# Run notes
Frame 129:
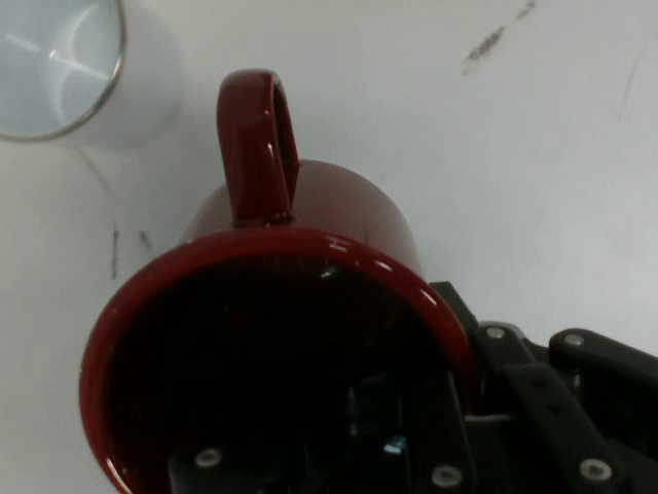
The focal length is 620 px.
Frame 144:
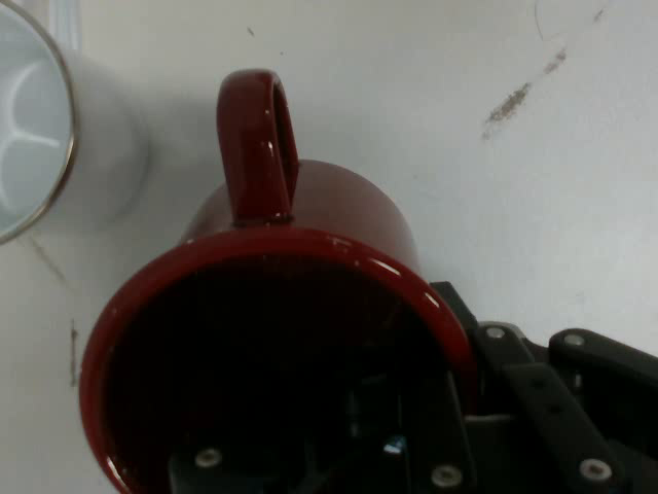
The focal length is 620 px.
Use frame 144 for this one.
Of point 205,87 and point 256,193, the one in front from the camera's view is point 256,193.
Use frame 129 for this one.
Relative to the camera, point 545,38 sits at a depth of 31 cm.
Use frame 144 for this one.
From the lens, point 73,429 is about 29 cm away.
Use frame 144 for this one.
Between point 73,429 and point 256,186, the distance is 20 cm.
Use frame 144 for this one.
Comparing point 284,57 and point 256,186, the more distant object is point 284,57.
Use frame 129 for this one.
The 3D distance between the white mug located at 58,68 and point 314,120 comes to 14 cm.
